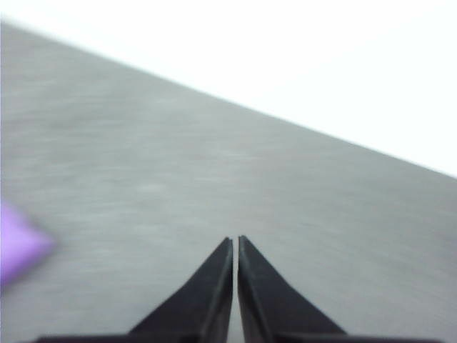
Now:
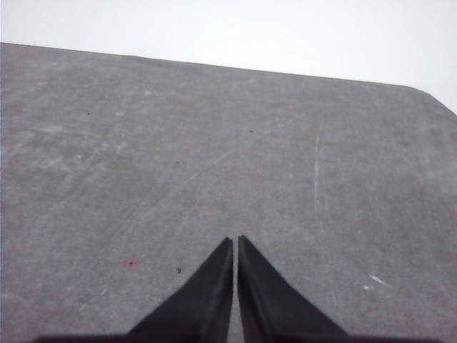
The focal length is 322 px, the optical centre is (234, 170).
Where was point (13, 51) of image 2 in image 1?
[133, 79]
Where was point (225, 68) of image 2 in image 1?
[310, 132]
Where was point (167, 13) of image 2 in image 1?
[270, 74]
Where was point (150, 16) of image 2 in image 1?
[254, 73]
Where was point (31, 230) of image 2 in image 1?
[125, 305]
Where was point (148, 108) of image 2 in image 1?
[232, 177]
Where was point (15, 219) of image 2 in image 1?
[116, 290]
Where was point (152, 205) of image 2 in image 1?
hidden
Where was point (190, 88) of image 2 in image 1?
[272, 156]
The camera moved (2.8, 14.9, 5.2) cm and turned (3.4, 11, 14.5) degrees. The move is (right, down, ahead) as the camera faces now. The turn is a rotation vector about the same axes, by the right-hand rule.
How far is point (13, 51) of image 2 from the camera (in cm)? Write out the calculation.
In image 1: (133, 79)
Lens distortion: small
Corrected for the turn = (133, 79) rotated by (-3.4, -11, -14.5) degrees = (43, 130)
Parallax in y = 130 − 51 = 79 px
Pixels from centre = 130 − 170 = -40 px
Depth = (focal length × move down − pixels from centre × move ahead) ÷ parallax = (322 × 14.9 − (-40) × 5.2) ÷ 79 = (4797.8 − (-208)) ÷ 79 = 5005.8 ÷ 79 = 63.4 cm
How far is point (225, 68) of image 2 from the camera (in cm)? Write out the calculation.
In image 1: (310, 132)
Lens distortion: small
Corrected for the turn = (310, 132) rotated by (-3.4, -11, -14.5) degrees = (238, 142)
Parallax in y = 142 − 68 = 74 px
Pixels from centre = 142 − 170 = -28 px
Depth = (focal length × move down − pixels from centre × move ahead) ÷ parallax = (322 × 14.9 − (-28) × 5.2) ÷ 74 = (4797.8 − (-145.6)) ÷ 74 = 4943.4 ÷ 74 = 66.8 cm
